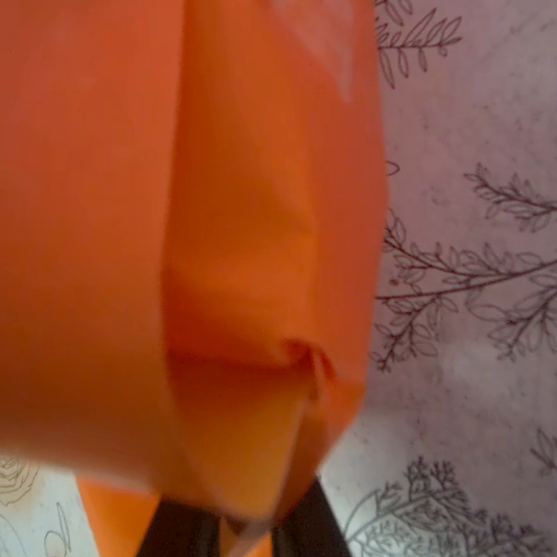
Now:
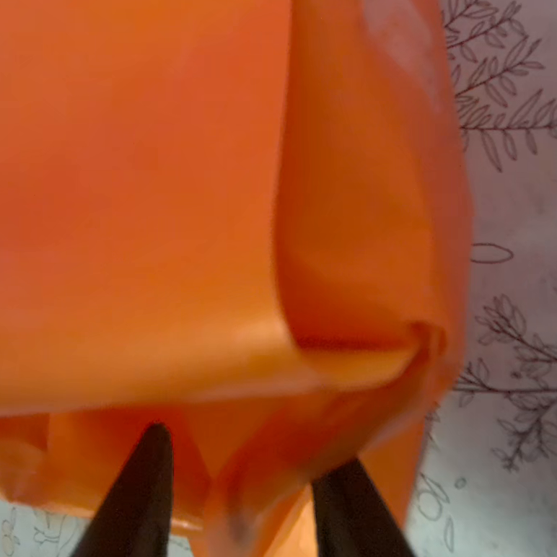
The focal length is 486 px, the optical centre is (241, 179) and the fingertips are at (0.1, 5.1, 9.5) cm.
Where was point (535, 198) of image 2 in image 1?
[422, 114]
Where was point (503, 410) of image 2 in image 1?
[380, 315]
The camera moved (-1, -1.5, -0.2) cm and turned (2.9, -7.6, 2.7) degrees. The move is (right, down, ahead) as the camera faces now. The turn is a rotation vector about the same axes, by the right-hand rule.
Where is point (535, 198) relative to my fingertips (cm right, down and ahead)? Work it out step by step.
Same point in image 1: (422, 114)
Lens distortion: small, but non-square pixels can throw off triangulation
Depth by eye ~ 11.0 cm
Right of the camera = (x - centre x) * depth / focal length = (535 - 241) * 11.0 / 486 = 6.7 cm
Down from the camera = (y - centre y) * depth / focal length = (198 - 179) * 11.0 / 486 = 0.4 cm
From the fingertips = (right, down, depth) - fingertips = (6.7, 0.4, 11.0) - (0.1, 5.1, 9.5) = (6.6, -4.7, 1.5) cm
If I closed now, would that point be between the fingertips? no
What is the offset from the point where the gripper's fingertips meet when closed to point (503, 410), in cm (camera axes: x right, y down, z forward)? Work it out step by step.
Same point in image 1: (380, 315)
Lens distortion: small, but non-square pixels can throw off triangulation
Depth by eye ~ 11.1 cm
Right of the camera ~ 6.0 cm
Down from the camera ~ 4.9 cm
From the fingertips = (right, down, depth) - fingertips = (6.0, 4.9, 11.1) - (0.1, 5.1, 9.5) = (5.9, -0.2, 1.6) cm
If I closed now, would that point be between the fingertips? no
